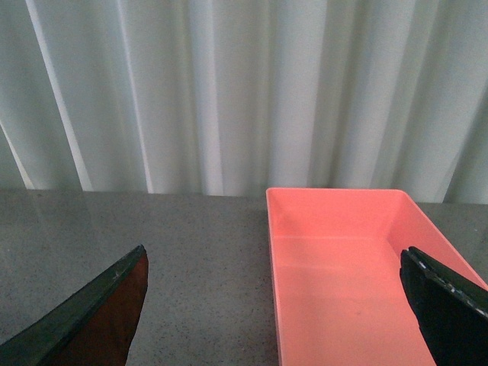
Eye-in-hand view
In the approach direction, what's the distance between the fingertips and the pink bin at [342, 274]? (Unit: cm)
About 27.7 cm.
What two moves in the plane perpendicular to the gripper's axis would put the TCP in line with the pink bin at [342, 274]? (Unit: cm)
Move 15.0 cm right and 29.8 cm down.
